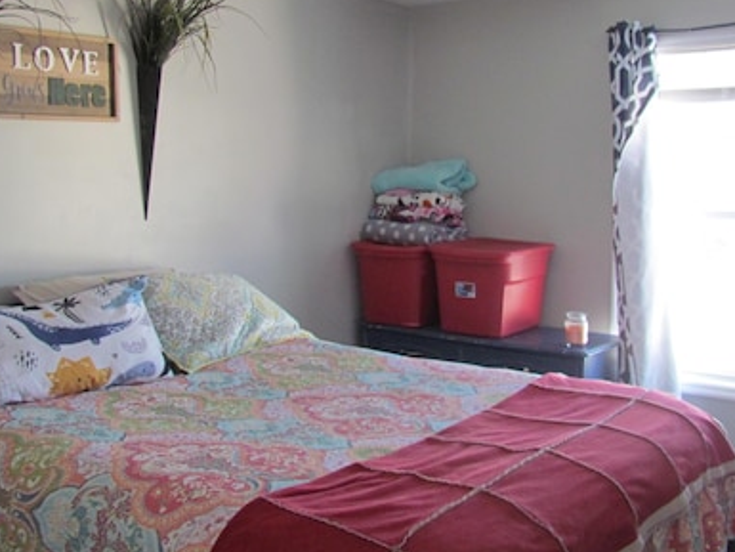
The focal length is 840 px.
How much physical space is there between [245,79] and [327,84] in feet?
1.80

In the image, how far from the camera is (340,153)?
4204 mm

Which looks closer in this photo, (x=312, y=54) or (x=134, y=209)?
(x=134, y=209)

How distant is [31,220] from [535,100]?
2.44m

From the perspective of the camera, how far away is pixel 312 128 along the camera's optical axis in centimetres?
403

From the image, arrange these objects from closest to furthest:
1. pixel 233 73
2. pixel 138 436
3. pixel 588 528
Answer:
pixel 588 528, pixel 138 436, pixel 233 73

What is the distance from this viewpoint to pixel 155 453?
2033 mm

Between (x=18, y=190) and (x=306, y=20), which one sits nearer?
(x=18, y=190)

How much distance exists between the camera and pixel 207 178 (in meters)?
3.55

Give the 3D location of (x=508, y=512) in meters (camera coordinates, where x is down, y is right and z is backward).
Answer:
(0.46, 0.28, -1.68)

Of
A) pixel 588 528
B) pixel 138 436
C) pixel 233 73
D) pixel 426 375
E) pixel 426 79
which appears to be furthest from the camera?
pixel 426 79

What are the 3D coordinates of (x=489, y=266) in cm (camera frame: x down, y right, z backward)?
(-5, 56, -385)

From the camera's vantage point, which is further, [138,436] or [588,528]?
[138,436]

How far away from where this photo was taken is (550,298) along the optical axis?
13.8ft

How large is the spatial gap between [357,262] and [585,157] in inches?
48.8

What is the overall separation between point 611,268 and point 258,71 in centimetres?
188

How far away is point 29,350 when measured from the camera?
8.11ft

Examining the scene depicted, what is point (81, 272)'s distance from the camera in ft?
10.2

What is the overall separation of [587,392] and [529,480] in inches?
30.0

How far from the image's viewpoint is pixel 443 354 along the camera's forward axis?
3977 mm

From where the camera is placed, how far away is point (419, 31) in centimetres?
454

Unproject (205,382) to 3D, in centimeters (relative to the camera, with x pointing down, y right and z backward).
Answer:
(34, -52, -274)

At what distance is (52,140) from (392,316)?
1.85 m
